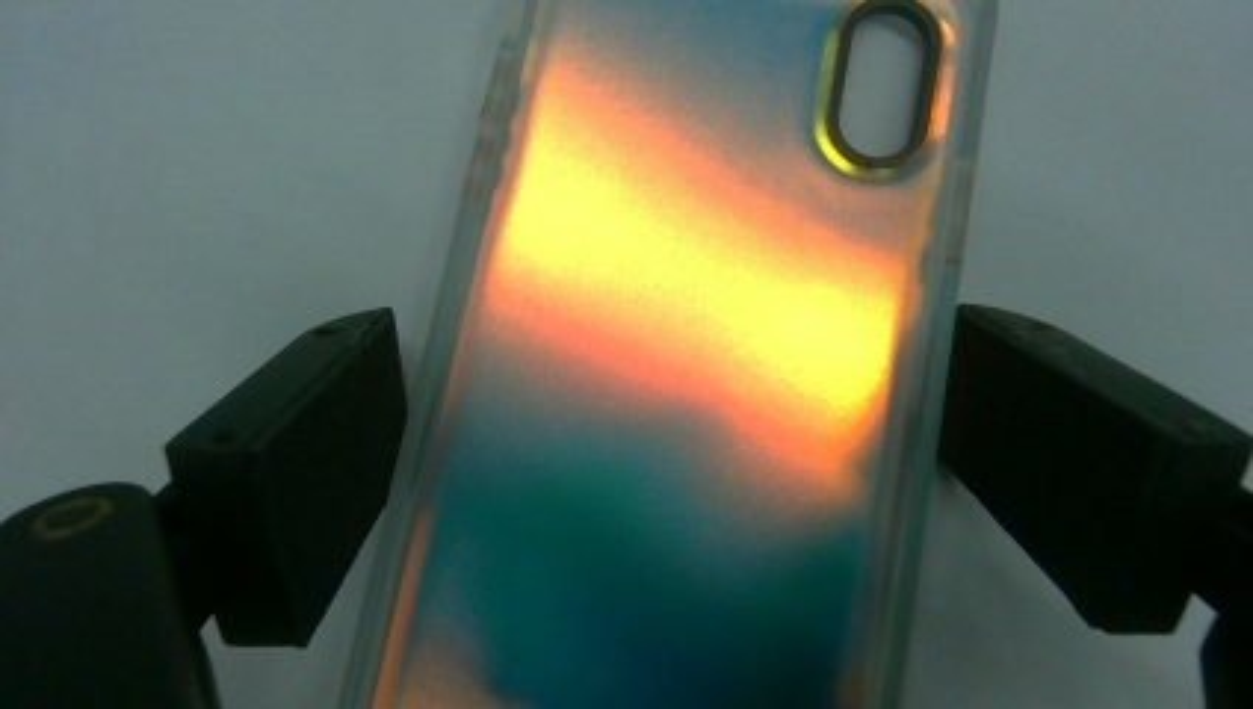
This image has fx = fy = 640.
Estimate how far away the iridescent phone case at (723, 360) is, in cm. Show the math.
Real size ≈ 7.3 cm
Opposite edges: (434, 320), (941, 390)
Apparent size = √((941 - 434)² + (390 - 320)²) = 512 px
Distance from the camera = focal length · real size / apparent size = 640 · 7.3 / 512 = 9.1 cm
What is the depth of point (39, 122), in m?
0.106
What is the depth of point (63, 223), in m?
0.104
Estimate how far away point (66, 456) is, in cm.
9.8
